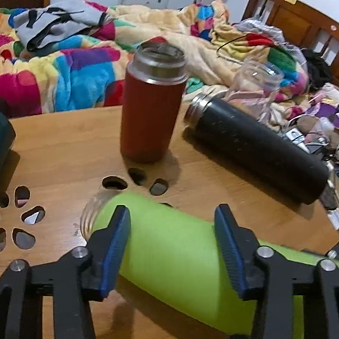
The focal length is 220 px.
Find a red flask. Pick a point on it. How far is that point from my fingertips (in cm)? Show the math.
Where the fingertips would meet: at (172, 212), depth ~ 13.1 cm
Red flask: at (150, 107), depth ~ 19.7 cm
Ahead = object depth - fingertip depth = 19.7 - 13.1 = 6.6 cm
Right of the fingertips ~ -2.1 cm
Down from the fingertips ~ -7.9 cm
Distance = sqrt(ahead**2 + right**2 + down**2) = sqrt(6.6**2 + (-2.1)**2 + (-7.9)**2) = 10.5 cm
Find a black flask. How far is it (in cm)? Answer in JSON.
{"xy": [255, 153], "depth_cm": 25.7}
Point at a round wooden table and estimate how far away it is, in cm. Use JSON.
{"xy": [73, 138], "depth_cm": 25.9}
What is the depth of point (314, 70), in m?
0.84
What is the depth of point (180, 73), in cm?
18.6
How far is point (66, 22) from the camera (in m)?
0.55
